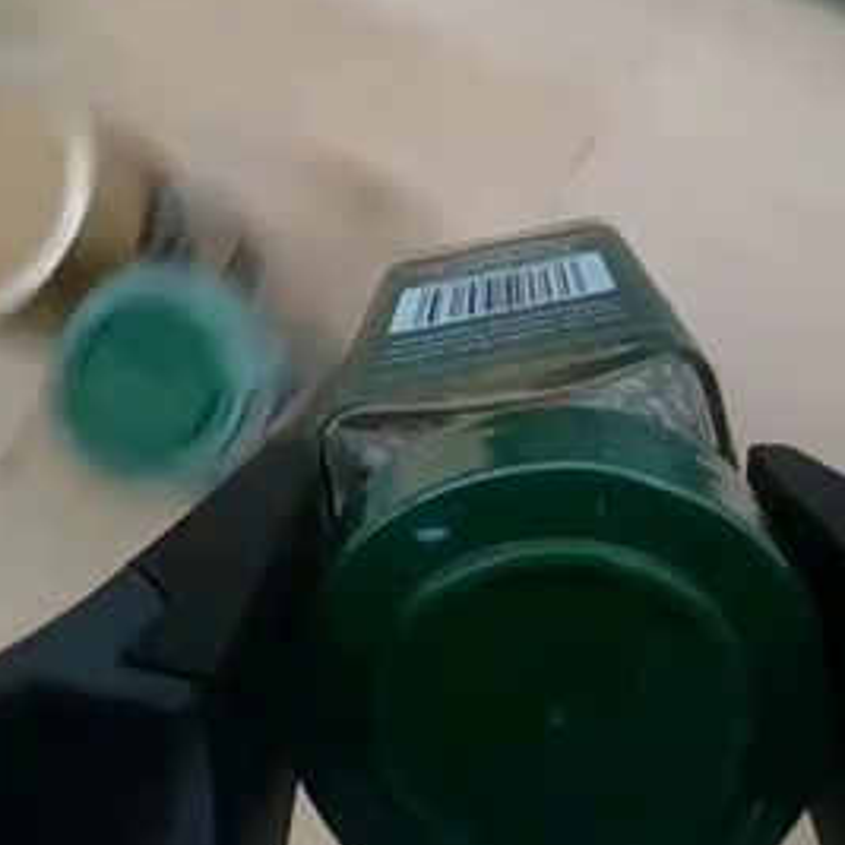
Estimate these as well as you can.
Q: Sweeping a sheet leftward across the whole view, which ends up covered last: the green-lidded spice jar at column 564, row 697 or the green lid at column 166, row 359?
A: the green lid
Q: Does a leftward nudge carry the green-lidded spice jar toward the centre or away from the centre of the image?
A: toward the centre
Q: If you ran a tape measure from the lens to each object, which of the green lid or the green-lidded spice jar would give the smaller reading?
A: the green-lidded spice jar
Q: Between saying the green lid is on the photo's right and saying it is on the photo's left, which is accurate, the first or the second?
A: the second
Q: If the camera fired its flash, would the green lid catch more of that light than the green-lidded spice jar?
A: no
